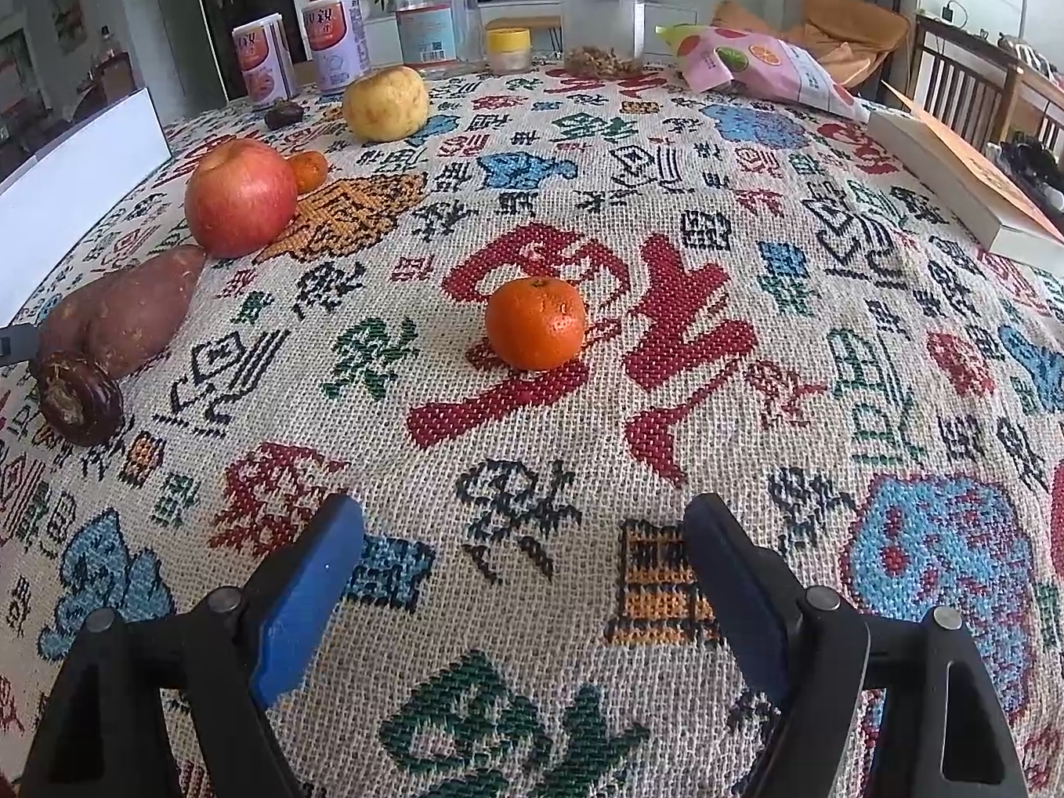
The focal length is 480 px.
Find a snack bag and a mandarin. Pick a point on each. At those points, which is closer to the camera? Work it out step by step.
Snack bag: pixel (762, 63), depth ≈ 32.9 cm
Mandarin: pixel (535, 322), depth ≈ 14.3 cm
Depths: 14.3 < 32.9
Closer: mandarin
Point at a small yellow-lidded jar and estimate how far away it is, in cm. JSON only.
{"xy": [508, 51], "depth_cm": 41.1}
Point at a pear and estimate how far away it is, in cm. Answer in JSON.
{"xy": [385, 102], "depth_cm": 28.6}
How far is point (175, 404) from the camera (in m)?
0.161
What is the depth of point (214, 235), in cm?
20.6
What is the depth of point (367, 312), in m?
0.186
